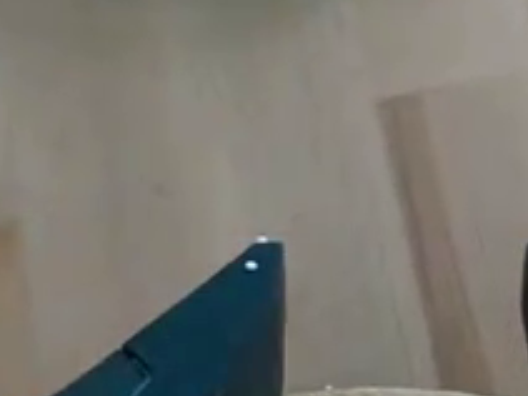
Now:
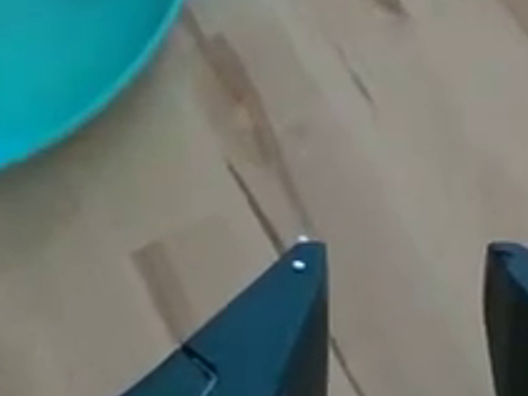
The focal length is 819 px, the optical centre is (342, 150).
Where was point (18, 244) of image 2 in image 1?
[225, 29]
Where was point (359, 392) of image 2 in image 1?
out of view
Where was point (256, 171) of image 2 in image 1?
out of view
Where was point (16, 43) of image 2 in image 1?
out of view
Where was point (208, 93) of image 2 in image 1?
out of view
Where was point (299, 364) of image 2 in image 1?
on the gripper
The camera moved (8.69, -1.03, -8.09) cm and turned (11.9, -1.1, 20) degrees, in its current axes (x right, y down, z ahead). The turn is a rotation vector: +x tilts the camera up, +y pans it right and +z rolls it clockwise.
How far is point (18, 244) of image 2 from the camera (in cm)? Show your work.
Match in image 1: (225, 29)
Lens distortion: small
Corrected for the turn = (225, 29) rotated by (-11.9, 1.1, -20) degrees = (236, 241)
Disparity in x = 236 - 18 = 218 px
Pixels from centre = 236 - 342 = -106 px
Depth = (focal length * move right - pixels from centre * move ahead) / disparity = (819 * 8.69 - (-106) * (-8.09)) / 218 = (7117.11 - 857.54) / 218 = 6259.57 / 218 = 28.7 cm
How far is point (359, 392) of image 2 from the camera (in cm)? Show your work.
Match in image 1: out of view, so can't triangulate
Depth ≈ 25.4 cm
